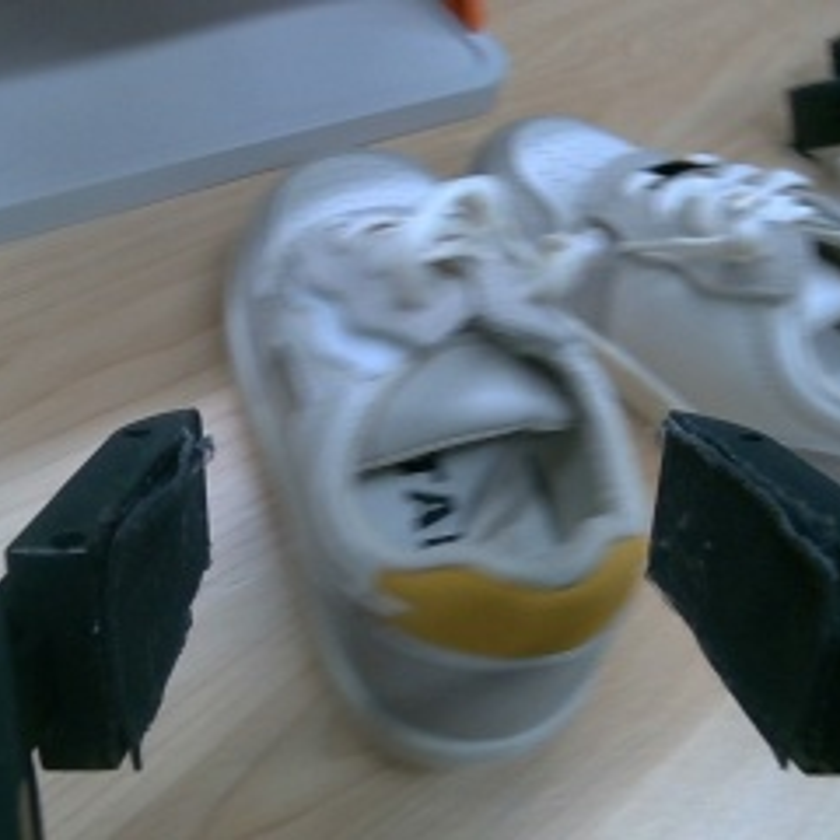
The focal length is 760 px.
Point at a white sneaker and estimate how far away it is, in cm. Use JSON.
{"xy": [446, 446], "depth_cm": 15.5}
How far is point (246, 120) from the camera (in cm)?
25.5
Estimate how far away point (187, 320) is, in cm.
21.9
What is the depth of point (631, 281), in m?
0.192
